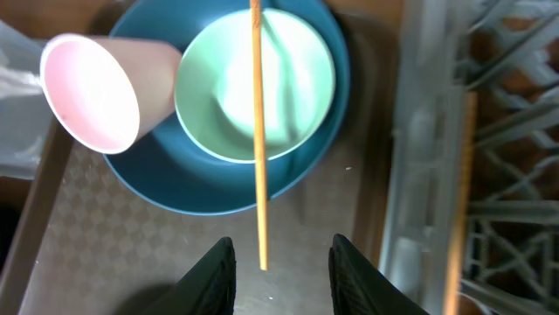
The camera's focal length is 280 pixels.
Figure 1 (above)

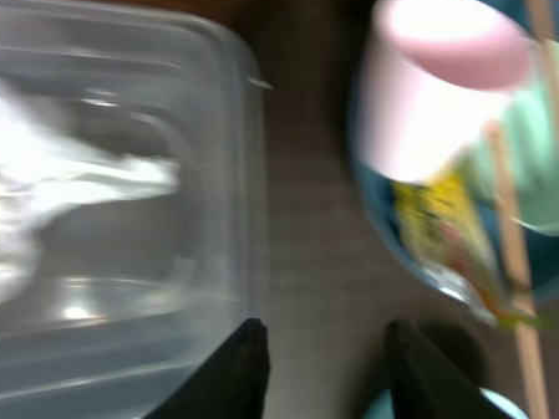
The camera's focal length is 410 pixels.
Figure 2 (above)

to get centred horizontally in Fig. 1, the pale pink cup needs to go right.
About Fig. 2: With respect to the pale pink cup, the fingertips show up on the left side of the frame.
